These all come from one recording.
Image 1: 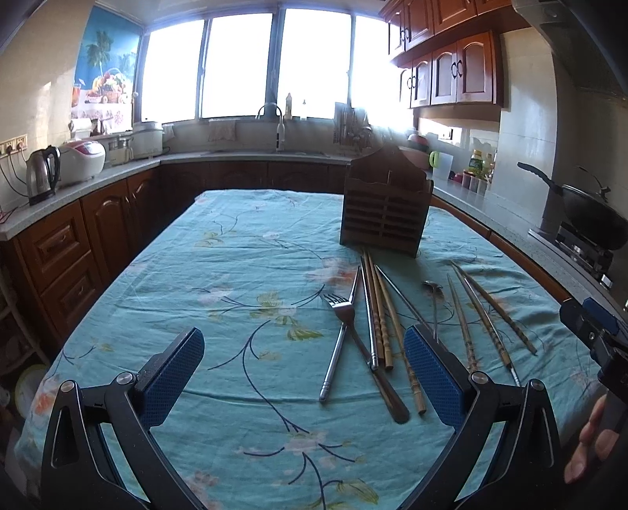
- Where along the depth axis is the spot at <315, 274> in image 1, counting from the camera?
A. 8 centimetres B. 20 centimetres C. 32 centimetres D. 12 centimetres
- C
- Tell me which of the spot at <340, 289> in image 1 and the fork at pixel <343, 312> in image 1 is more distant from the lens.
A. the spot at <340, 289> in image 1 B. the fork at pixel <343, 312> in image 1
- A
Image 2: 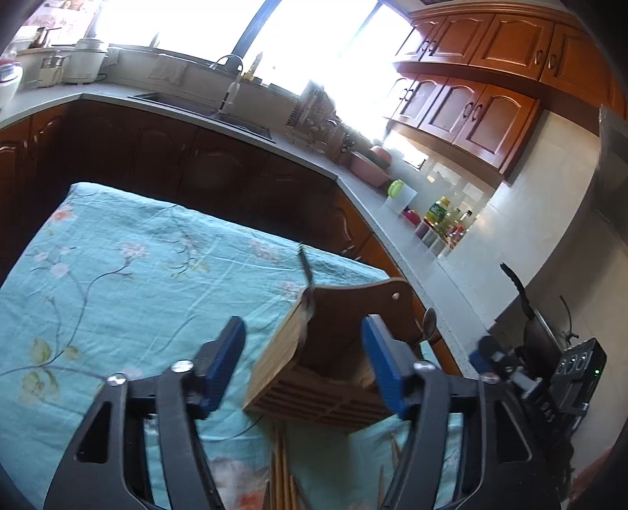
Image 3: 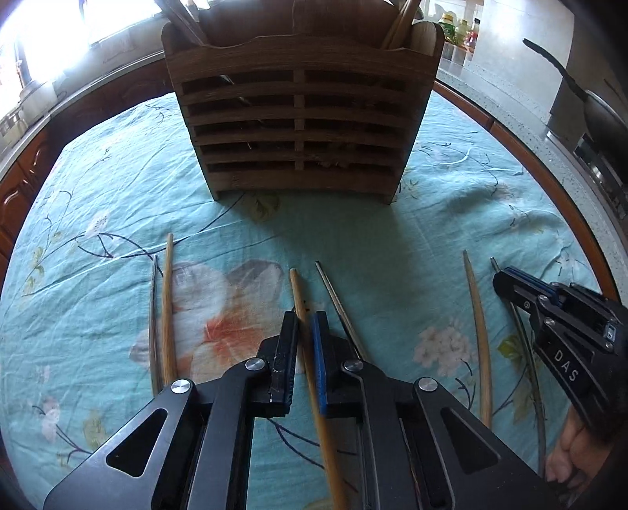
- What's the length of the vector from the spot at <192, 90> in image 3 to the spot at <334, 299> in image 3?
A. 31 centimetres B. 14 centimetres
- B
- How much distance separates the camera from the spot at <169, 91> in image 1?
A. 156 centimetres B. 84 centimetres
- A
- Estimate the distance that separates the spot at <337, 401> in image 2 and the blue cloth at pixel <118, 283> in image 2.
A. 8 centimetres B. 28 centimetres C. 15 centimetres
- B
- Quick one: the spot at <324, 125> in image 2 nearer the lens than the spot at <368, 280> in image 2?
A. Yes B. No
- B
